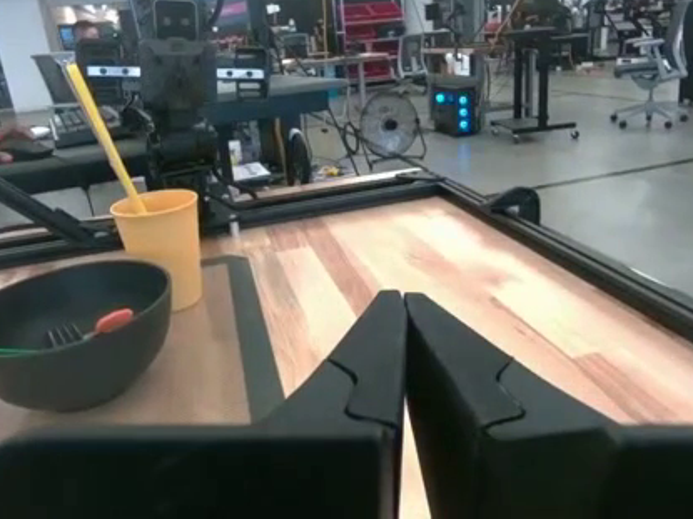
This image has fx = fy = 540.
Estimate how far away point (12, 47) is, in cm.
442.8
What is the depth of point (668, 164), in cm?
378.6
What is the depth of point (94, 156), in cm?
100.4
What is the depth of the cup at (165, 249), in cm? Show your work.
Real size ~ 6.4 cm
Endpoints: (129, 253), (199, 247)
Size in pixels = sqrt((199 - 129)**2 + (253 - 247)**2) = 70 px
Distance = focal length * real size / size in pixels = 540 * 6.4 / 70 = 49.4 cm
